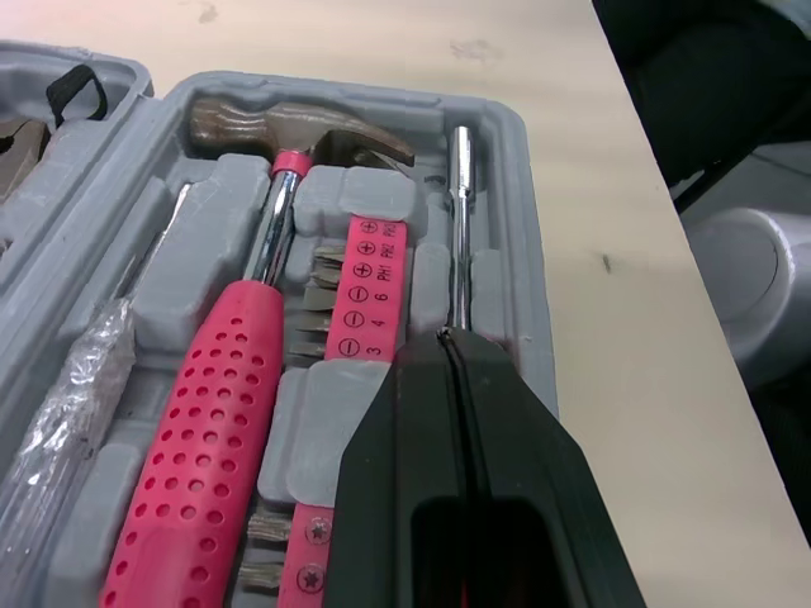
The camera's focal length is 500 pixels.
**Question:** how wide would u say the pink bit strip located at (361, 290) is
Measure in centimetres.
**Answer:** It measures about 1.5 cm.

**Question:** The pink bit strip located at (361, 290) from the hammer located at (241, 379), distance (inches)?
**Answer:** 1.3 in

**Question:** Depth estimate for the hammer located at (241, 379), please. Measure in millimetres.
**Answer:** It's about 101 mm away.

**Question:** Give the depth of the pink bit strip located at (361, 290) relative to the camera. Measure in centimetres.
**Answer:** About 11.5 cm from the camera.

